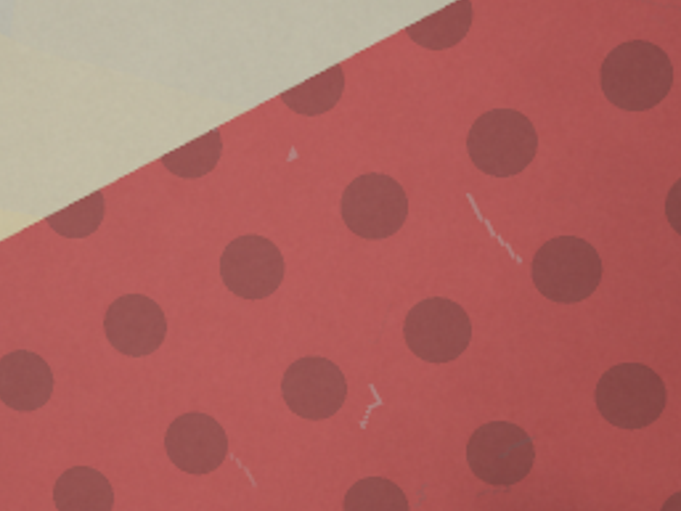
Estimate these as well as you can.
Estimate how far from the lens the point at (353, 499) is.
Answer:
14.6 centimetres.
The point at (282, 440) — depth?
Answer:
14.6 centimetres.
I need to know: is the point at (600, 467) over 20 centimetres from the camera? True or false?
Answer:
False.
